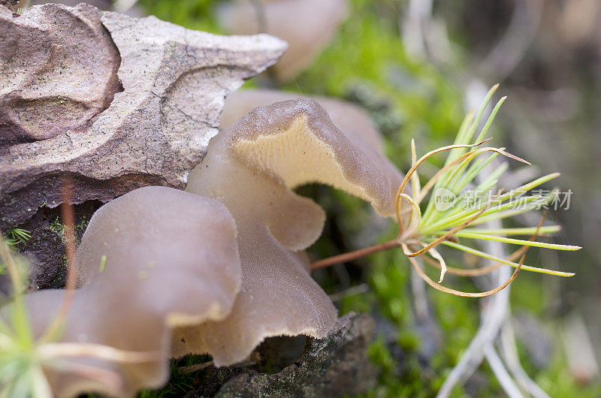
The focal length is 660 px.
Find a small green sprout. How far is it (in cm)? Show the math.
Pixel: (464, 209)
Edge pixels: (313, 267), (557, 173)
Size in pixels = sqrt((557 - 313)^2 + (267 - 173)^2) = 261 px
Physical size ≈ 4.1 cm
Distance from the camera = focal length * physical size / size in pixels = 660 * 4.1 / 261 = 10.4 cm
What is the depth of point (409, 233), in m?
0.104
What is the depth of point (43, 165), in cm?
8.9
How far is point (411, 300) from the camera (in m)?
0.133
